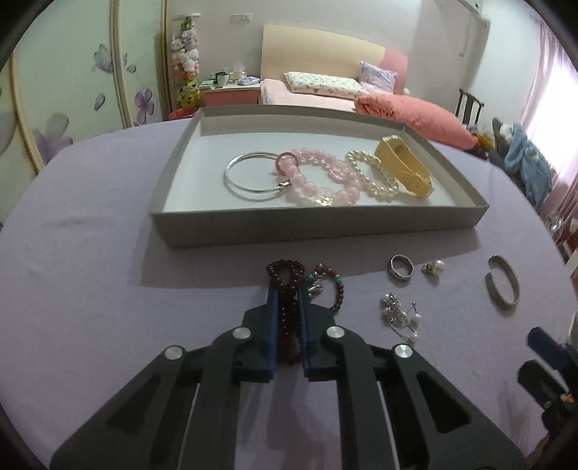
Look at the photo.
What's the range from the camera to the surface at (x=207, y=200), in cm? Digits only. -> 17.9
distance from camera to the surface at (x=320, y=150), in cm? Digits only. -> 23.4
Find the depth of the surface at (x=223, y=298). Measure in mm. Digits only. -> 128
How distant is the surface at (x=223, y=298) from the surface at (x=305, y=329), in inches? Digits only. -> 2.5
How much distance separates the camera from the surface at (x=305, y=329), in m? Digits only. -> 0.084
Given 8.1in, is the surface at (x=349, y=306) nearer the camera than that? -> Yes
